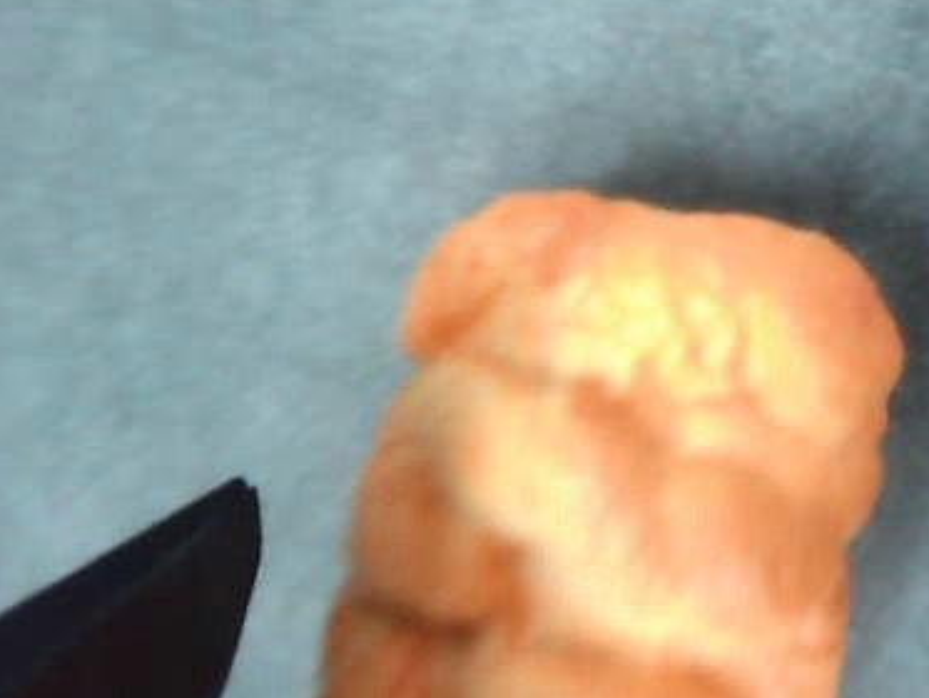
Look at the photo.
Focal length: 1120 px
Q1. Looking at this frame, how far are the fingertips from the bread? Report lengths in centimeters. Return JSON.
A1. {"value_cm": 1.8}

